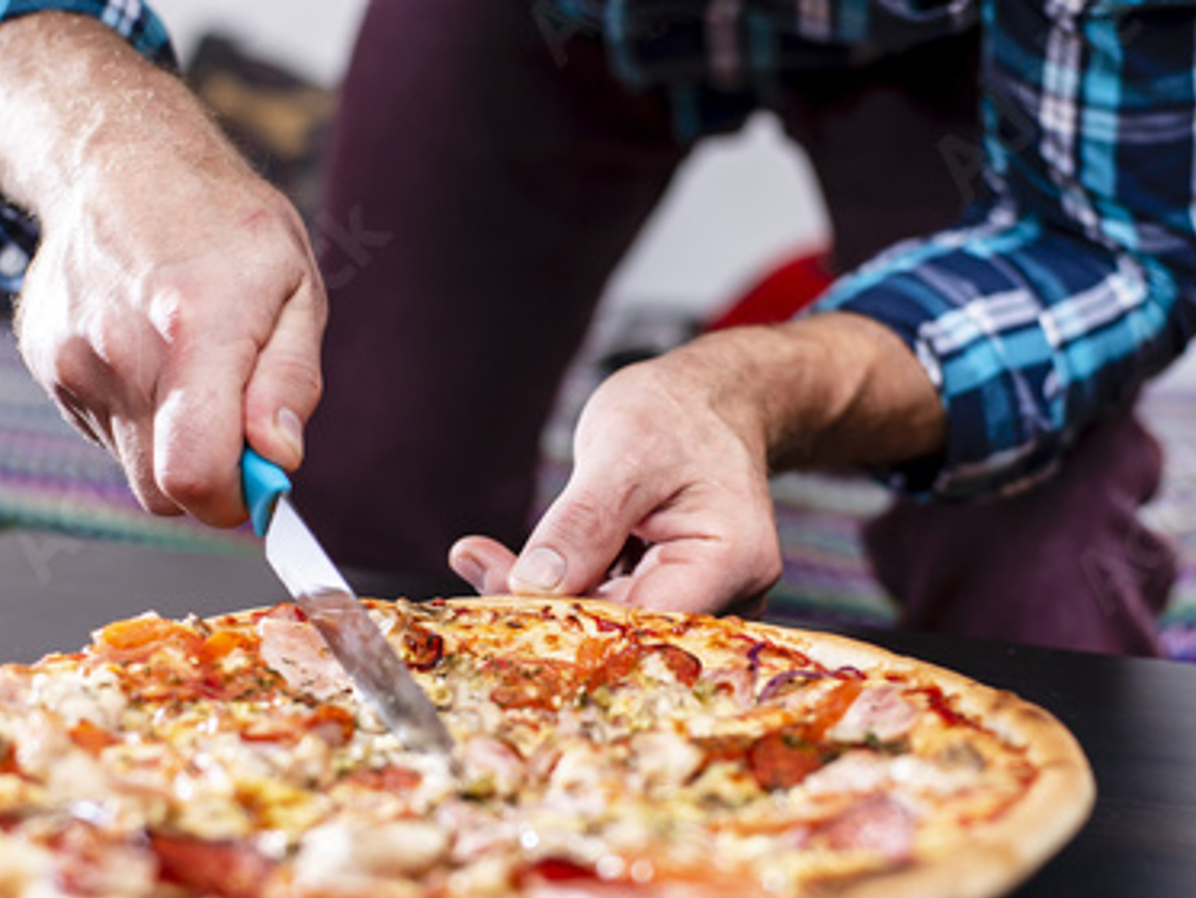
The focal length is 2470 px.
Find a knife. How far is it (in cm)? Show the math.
Pixel: (338, 614)
Endpoints: (242, 460), (431, 752)
Size in the image = sqrt((431 - 242)**2 + (752 - 460)**2) = 348 px
Physical size ~ 10.4 cm
Distance = focal length * physical size / size in the image = 2470 * 10.4 / 348 = 73.8 cm
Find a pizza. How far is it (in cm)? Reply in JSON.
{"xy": [492, 838], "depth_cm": 62.0}
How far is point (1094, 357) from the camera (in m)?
1.060
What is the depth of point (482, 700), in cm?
73.6
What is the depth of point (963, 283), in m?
1.047
